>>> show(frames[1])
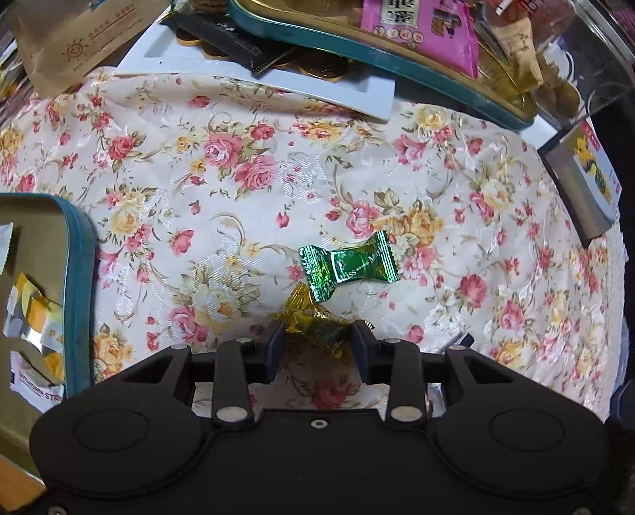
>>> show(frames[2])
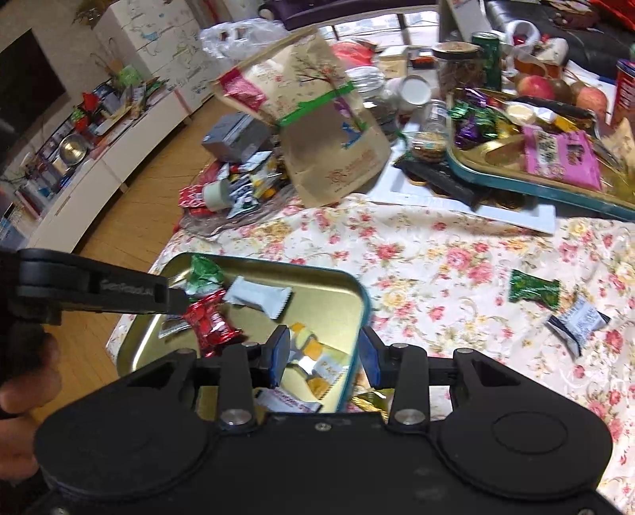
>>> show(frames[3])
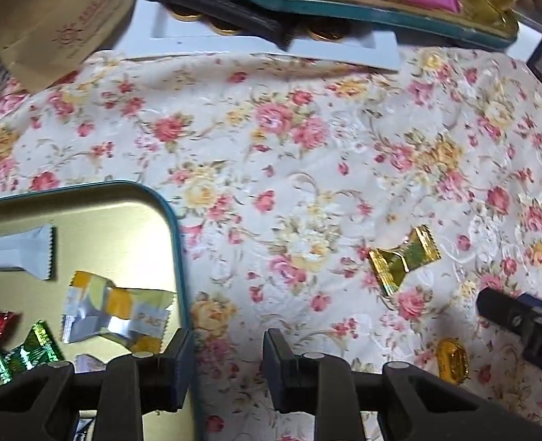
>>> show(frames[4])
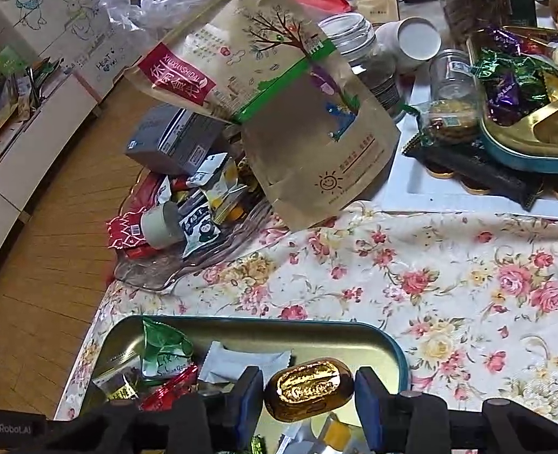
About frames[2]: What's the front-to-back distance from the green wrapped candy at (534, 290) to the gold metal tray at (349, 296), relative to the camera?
~3.0 in.
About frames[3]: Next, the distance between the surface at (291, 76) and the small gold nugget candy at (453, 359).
~10.0 in.
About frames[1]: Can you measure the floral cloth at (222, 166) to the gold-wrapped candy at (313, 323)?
~4.5 in.
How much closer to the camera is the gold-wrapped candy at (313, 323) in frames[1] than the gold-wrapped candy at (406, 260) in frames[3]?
3.5 in.
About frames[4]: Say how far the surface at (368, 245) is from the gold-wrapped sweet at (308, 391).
~8.4 in.
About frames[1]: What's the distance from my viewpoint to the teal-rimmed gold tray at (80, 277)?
~5.2 in.
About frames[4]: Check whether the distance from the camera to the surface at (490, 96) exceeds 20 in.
Nope.
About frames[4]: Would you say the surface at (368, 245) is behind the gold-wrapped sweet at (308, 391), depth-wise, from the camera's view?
Yep.
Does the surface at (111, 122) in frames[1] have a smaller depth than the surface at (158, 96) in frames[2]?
Yep.
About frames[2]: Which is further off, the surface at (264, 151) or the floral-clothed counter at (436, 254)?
The surface at (264, 151).
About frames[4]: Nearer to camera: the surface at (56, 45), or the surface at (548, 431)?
The surface at (548, 431).
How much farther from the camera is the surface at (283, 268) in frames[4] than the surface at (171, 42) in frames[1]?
7.2 in.
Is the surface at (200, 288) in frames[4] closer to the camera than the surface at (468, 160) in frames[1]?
Nope.
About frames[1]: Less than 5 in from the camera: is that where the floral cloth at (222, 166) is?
Nope.
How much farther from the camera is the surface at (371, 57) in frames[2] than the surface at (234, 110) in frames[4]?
7.6 in.
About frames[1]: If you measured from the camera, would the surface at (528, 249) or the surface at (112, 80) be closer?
The surface at (112, 80).
